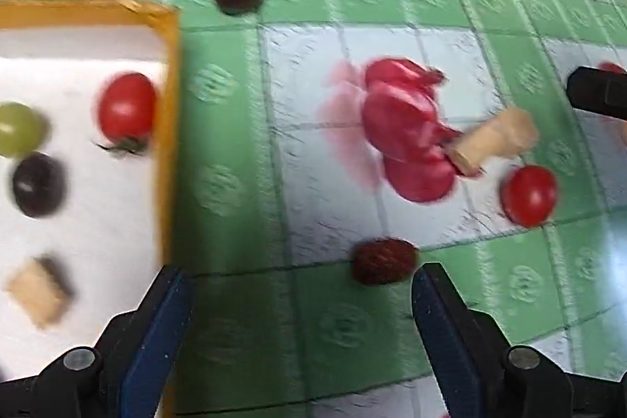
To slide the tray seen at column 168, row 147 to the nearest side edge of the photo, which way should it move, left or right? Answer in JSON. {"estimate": "left"}
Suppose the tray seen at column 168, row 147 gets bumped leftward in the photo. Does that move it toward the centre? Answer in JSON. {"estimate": "no"}
